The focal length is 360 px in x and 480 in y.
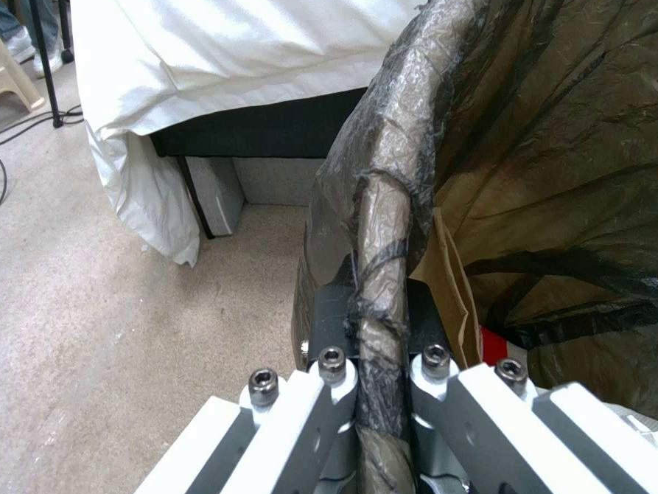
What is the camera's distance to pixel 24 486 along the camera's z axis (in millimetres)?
577

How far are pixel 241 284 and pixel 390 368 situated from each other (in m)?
0.686

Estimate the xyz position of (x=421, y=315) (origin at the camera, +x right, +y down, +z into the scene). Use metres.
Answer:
(0.029, 0.016, 0.115)

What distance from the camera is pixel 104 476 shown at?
56.7 centimetres

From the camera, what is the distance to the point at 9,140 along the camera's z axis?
1.310 metres

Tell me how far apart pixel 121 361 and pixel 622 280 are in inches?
29.83

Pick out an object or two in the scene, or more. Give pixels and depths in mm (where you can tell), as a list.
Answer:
- dark bag liner (385, 221): 107 mm
- brown paper bag (445, 287)

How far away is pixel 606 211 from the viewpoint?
0.209 metres

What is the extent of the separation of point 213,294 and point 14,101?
140.4 centimetres

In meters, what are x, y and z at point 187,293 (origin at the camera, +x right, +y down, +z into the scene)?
(-0.297, 0.074, 0.761)

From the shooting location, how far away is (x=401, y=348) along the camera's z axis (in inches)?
3.97

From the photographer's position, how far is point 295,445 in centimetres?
7.6

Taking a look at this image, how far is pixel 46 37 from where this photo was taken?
5.248 feet

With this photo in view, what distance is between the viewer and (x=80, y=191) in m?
1.049

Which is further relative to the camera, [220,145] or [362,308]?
[220,145]

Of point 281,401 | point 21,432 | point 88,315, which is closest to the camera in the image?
point 281,401

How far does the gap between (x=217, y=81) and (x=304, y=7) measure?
17.0 centimetres

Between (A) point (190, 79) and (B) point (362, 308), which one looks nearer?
(B) point (362, 308)
